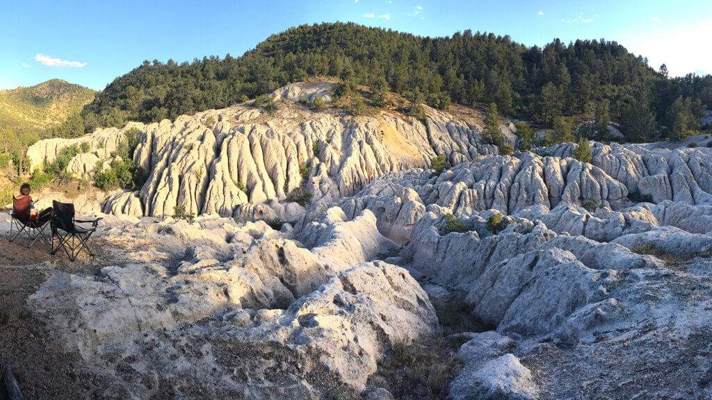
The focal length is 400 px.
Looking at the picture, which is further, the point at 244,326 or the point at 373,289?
the point at 373,289

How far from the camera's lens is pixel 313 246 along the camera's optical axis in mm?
24297

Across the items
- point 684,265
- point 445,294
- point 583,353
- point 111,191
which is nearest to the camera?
point 583,353

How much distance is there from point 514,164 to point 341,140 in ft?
82.1

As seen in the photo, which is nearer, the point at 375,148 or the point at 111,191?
the point at 111,191

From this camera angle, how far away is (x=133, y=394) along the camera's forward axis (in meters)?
6.01

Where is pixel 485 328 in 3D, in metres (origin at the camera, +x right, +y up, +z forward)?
(4.48, -4.45, 13.69)

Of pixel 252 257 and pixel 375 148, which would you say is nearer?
pixel 252 257

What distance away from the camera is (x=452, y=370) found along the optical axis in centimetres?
906

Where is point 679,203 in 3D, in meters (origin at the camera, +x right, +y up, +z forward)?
(19.61, -0.19, 24.03)

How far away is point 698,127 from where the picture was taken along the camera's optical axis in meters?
62.0

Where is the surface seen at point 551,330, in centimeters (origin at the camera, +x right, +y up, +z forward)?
(524, -352, 1066)

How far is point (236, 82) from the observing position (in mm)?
67250

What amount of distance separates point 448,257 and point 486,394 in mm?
14525

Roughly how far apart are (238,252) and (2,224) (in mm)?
7138

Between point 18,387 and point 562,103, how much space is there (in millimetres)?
82201

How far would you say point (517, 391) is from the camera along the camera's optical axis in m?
7.09

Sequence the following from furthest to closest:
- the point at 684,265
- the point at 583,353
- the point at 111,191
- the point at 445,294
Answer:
the point at 111,191, the point at 445,294, the point at 684,265, the point at 583,353

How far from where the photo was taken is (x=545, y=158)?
38.9 meters

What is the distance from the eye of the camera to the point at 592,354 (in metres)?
8.12

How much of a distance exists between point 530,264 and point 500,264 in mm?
1837

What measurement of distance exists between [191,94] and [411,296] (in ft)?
178

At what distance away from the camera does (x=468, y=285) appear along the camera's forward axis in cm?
1875
